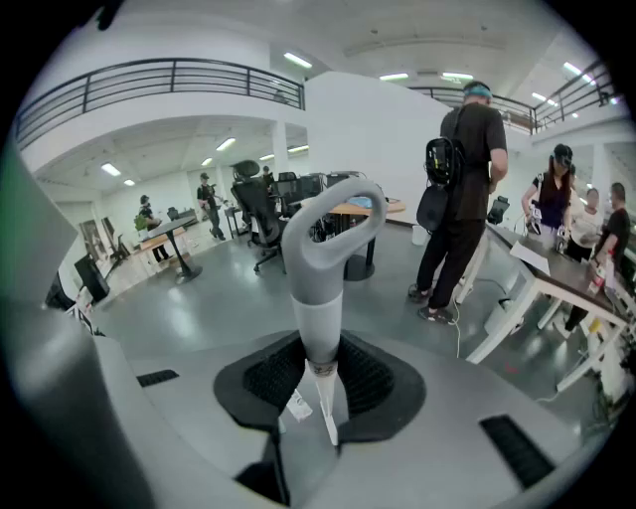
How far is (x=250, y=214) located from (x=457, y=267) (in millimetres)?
1790

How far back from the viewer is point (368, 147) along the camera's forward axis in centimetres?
265.8

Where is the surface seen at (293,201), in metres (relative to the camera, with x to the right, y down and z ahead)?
(-0.527, -1.035, 2.779)

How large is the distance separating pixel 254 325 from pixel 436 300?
4.573 ft

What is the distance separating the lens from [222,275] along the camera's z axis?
66.07 inches

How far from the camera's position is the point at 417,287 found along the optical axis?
115.7cm

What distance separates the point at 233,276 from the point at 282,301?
0.819 metres

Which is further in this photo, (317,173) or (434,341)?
(317,173)

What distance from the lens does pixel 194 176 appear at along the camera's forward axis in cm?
457.3

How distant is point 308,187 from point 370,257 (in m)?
2.292

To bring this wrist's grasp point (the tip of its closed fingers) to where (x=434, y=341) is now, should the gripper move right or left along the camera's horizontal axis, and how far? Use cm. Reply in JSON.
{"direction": "right", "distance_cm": 81.0}

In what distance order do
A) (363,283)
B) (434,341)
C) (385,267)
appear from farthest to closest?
(385,267), (363,283), (434,341)

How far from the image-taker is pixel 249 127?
3.089 meters

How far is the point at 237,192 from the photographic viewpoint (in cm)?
136.2

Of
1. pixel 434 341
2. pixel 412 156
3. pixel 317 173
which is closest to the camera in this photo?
pixel 434 341

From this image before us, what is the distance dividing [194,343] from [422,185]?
3.806 meters

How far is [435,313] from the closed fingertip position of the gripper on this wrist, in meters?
1.315

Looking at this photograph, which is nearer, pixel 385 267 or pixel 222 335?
pixel 222 335

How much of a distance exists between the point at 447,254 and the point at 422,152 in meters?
2.455

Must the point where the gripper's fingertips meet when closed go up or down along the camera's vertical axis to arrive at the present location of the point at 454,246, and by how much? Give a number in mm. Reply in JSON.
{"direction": "up", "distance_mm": 109}

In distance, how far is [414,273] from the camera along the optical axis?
1525mm

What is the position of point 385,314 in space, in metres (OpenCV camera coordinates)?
(0.511, 0.477, 1.101)

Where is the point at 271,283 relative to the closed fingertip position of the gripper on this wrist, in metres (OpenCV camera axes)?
(-0.511, 0.252, 1.418)

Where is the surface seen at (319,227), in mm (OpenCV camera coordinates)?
(-23, -441, 2352)

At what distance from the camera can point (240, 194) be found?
4.461 ft

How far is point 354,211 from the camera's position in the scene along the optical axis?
3.245 feet
